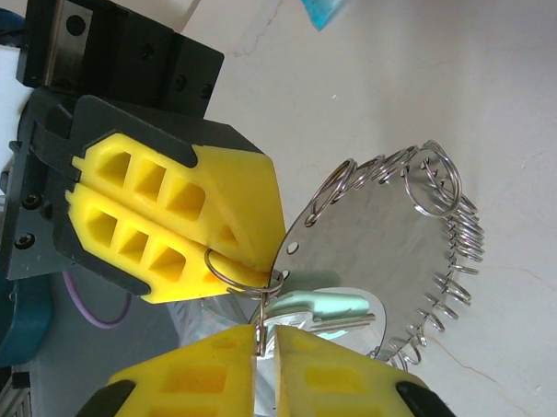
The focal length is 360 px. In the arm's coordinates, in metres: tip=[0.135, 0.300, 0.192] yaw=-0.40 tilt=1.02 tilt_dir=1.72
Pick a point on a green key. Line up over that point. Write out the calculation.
Green key: at (321, 309)
Spot straight below the gripper: (453, 343)
Error right in the picture ≈ 0.001 m
Error up in the picture ≈ 0.009 m
Picture right, in the arm's axes = (cos(yaw), sin(yaw)) = (cos(-0.40), sin(-0.40)) = (0.921, -0.389)
Picture up, in the arm's axes = (-sin(yaw), cos(yaw)) = (0.389, 0.921)
Move = error right × picture right + error up × picture up = 0.001 × (0.921, -0.389) + 0.009 × (0.389, 0.921) = (0.004, 0.008) m
Target = tip + move = (0.135, 0.300) + (0.004, 0.008) = (0.139, 0.308) m
Length of the move = √(0.004² + 0.008²) = 0.009 m
Lined up already (within 0.02 m)? 0.009 < 0.02, so yes
